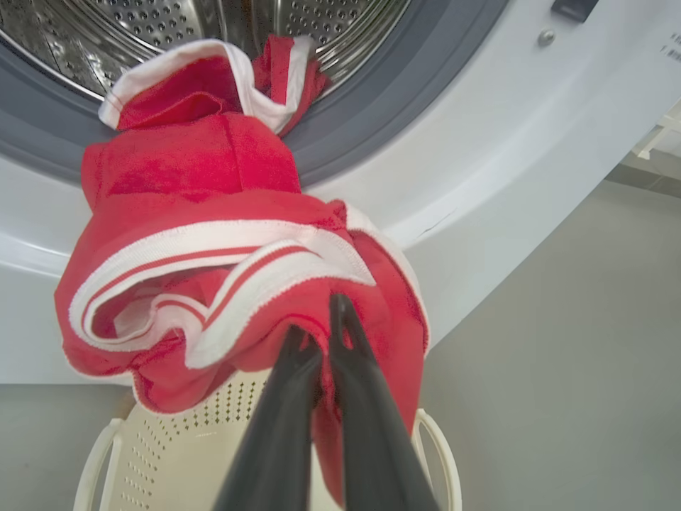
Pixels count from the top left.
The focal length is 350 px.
the depth at the spot at pixel 438,414?
Answer: 0.526 m
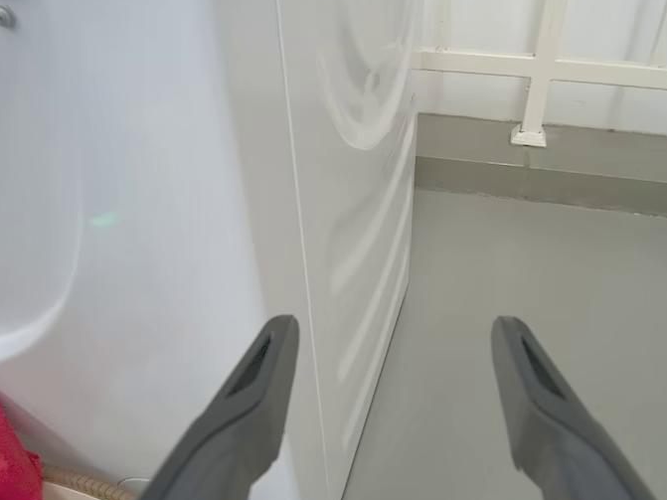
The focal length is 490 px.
the depth at the spot at pixel 635,158?
Answer: 0.995 m
